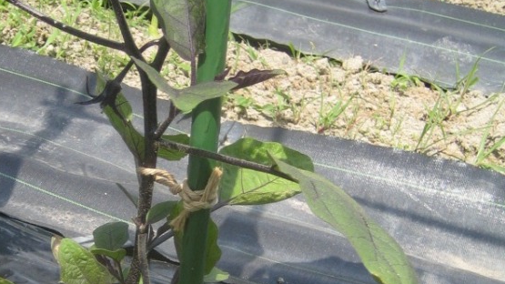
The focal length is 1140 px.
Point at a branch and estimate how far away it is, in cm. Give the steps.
Position in the image: (68, 27)
Opposite edges: (9, 1), (126, 52)
Size in pixels = sqrt((126 - 9)**2 + (52 - 1)**2) = 128 px
Actual size ~ 9.1 cm
Depth = focal length * actual size / size in pixels = 1140 * 9.1 / 128 = 81.0 cm
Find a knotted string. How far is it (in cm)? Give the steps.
Position in the image: (187, 193)
Opposite edges: (139, 171), (217, 202)
Size in pixels = sqrt((217 - 139)**2 + (202 - 171)**2) = 84 px
Actual size ~ 6.2 cm
Depth = focal length * actual size / size in pixels = 1140 * 6.2 / 84 = 84.1 cm
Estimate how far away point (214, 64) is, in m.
0.854
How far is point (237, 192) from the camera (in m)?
0.902
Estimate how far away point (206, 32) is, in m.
0.843
